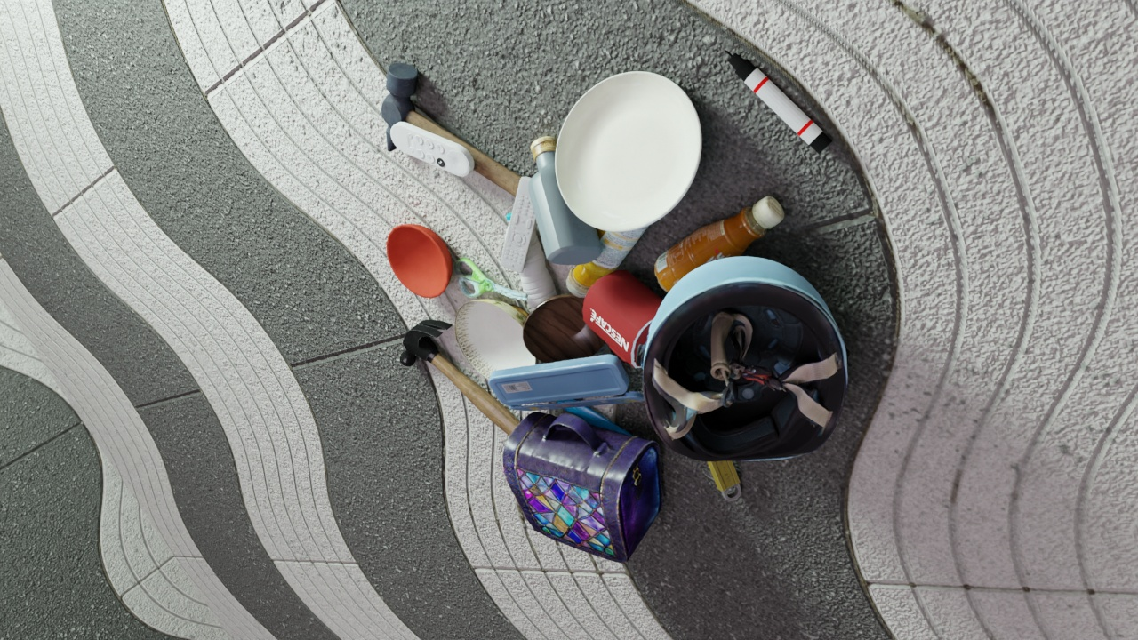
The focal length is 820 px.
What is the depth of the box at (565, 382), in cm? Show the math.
Edge pixels: (488, 389), (628, 377)
Actual span ≈ 19.8 cm
Apparent span = √((628 - 488)² + (389 - 377)²) = 141 px
Depth = focal length × actual span / apparent span = 820 × 19.8 / 141 = 115.1 cm
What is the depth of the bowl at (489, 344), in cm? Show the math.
Edge pixels: (482, 299), (505, 369)
Actual span ≈ 11.0 cm
Apparent span = √((505 - 482)² + (369 - 299)²) = 74 px
Depth = focal length × actual span / apparent span = 820 × 11.0 / 74 = 121.9 cm
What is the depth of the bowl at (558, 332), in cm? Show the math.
Edge pixels: (523, 341), (603, 342)
Actual span ≈ 11.1 cm
Apparent span = √((603 - 523)² + (342 - 341)²) = 80 px
Depth = focal length × actual span / apparent span = 820 × 11.1 / 80 = 113.8 cm
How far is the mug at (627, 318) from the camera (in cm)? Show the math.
Edge pixels: (587, 292), (646, 341)
Actual span ≈ 9.9 cm
Apparent span = √((646 - 587)² + (341 - 292)²) = 77 px
Depth = focal length × actual span / apparent span = 820 × 9.9 / 77 = 105.4 cm
